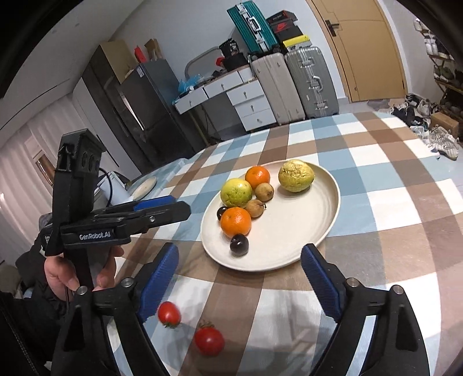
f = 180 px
Question: how wide would u say the bumpy yellow-green fruit at 296,175 is
In meters, please. Return JSON.
Answer: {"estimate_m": 0.054}

Question: For the log: distance between the plate at 295,219 and the bumpy yellow-green fruit at 296,175 in meters? Return JSON.
Answer: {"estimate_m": 0.068}

